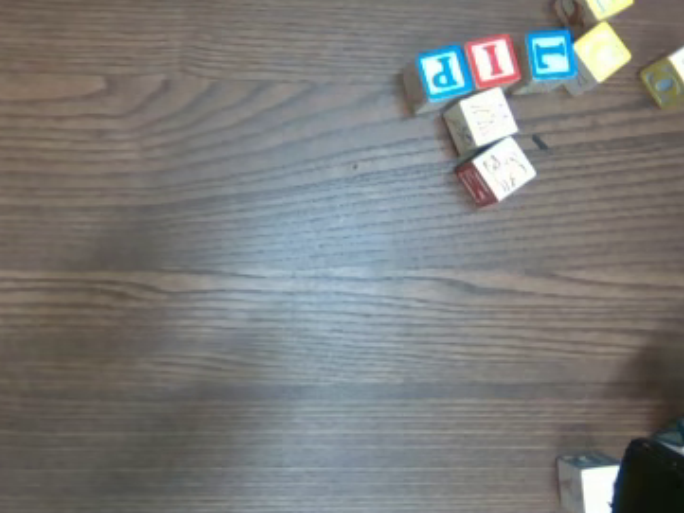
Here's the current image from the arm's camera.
Operator: would 16 cm of forward travel leave the gripper short of the pale wooden block at (478, 120)
Robot: Yes.
Operator: Lining up with the yellow cube at (599, 48) — what's the left/right and up/down move for the gripper? No need to be exact.
Robot: Right: 20 cm / up: 2 cm.
Operator: How far is the yellow cube at (599, 48) in front of your fingers, counting only the gripper's forward direction? No need to be exact.
Robot: About 34 cm.
Operator: Side offset from my fingertips to the pale wooden block at (478, 120)? No need to be exact.
Robot: Right: 12 cm.
